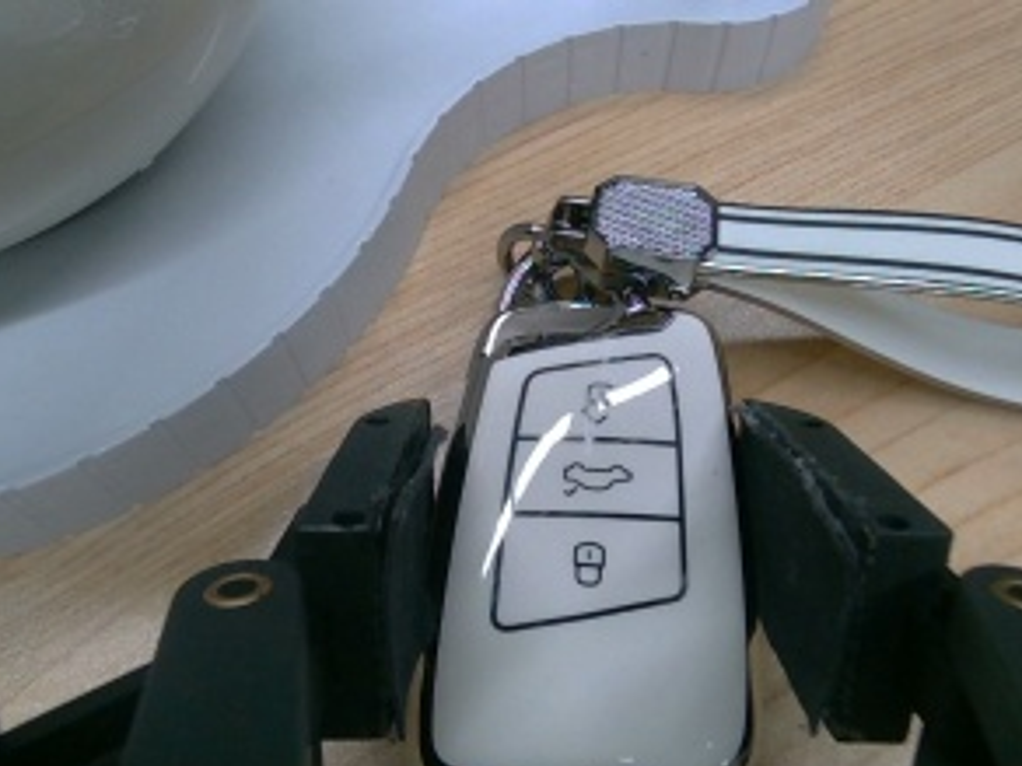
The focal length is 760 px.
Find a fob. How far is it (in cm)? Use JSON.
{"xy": [586, 718], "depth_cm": 7.3}
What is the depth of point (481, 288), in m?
0.132
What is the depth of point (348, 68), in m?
0.140
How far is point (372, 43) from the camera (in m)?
0.144
